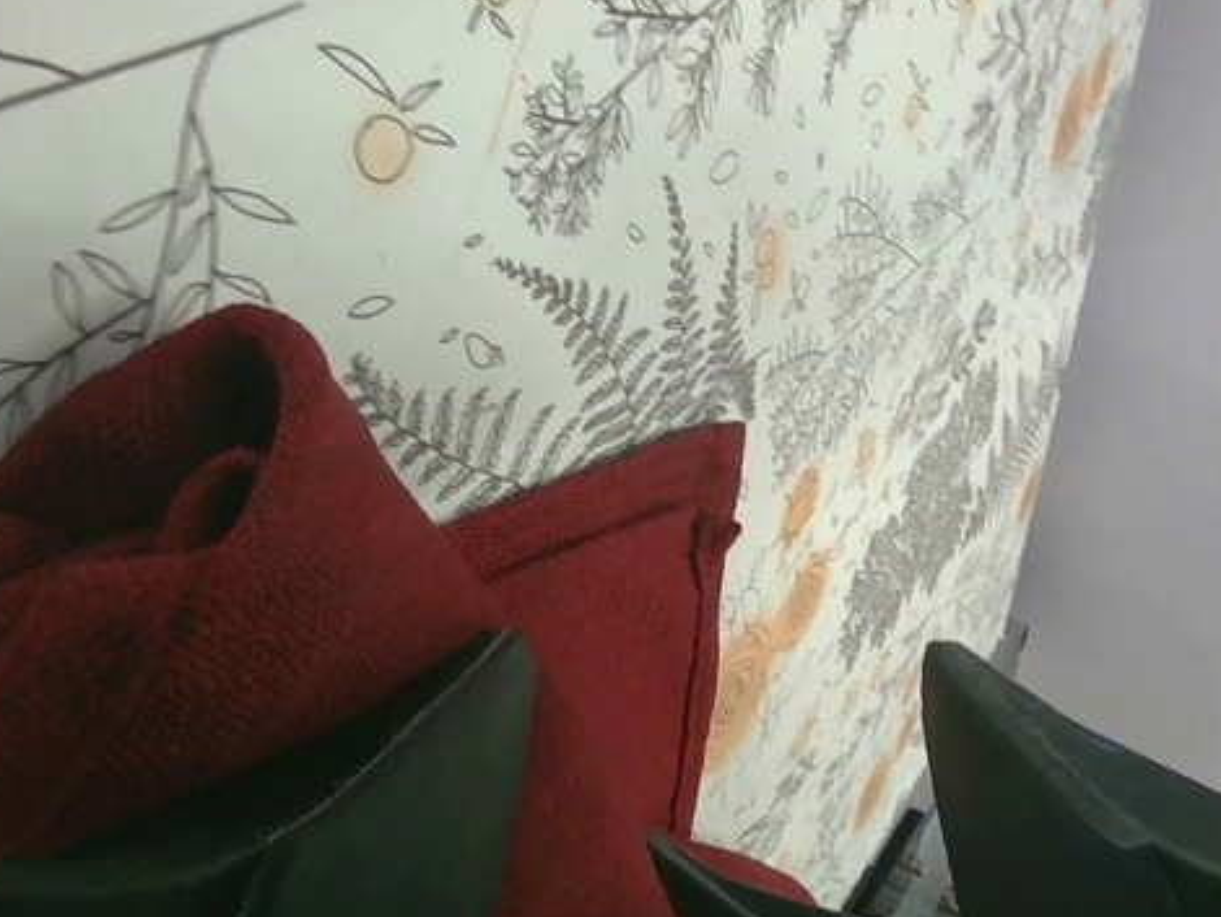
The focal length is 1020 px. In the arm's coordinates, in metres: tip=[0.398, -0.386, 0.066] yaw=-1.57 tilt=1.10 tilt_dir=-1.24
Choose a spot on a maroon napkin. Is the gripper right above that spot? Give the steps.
Maroon napkin: at (193, 572)
Going straight down, the gripper lands at: (504, 581)
Gap right in the image: about -0.057 m
Gap up in the image: about 0.043 m
Image right, in the arm's axes = (cos(yaw), sin(yaw)) = (cos(-1.57), sin(-1.57)) = (0.001, -1.000)
Image up, in the arm's axes = (-sin(yaw), cos(yaw)) = (1.000, 0.001)
Move = gap right * image right + gap up * image up = -0.057 * (0.001, -1.000) + 0.043 * (1.000, 0.001) = (0.043, 0.057) m
Goal = tip + move = (0.398, -0.386) + (0.043, 0.057) = (0.441, -0.329) m
Distance to move = sqrt(0.043^2 + 0.057^2) = 0.071 m
Lined up (within 0.02 m)? 0.071 >= 0.02, so no
